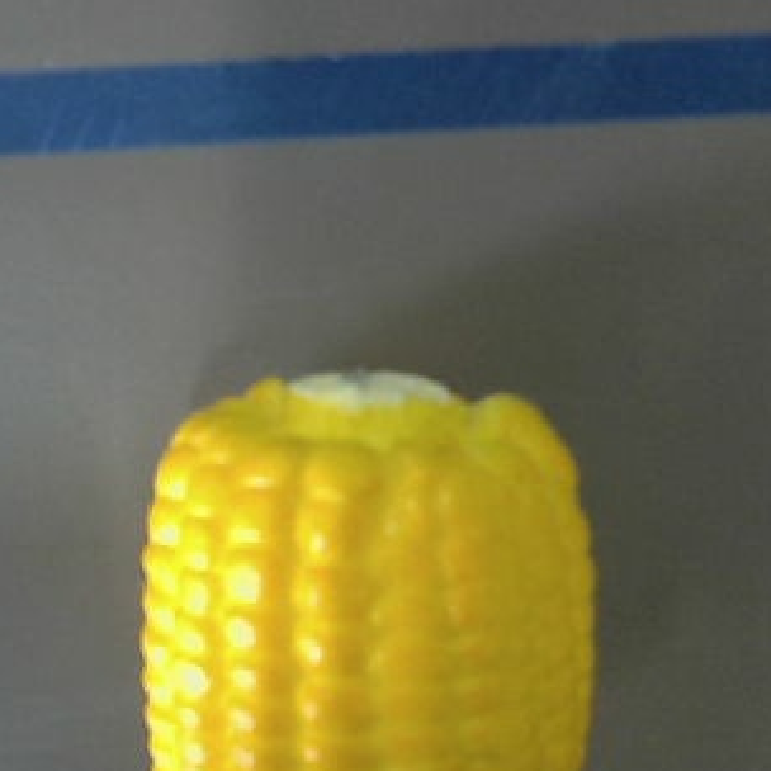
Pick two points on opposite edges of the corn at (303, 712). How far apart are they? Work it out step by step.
Real span ≈ 4.9 cm
Opposite edges: (148, 712), (587, 712)
Span in pixels = 587 - 148 = 439 px
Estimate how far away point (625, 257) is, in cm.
15.4
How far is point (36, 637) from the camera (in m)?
0.16
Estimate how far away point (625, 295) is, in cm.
15.5
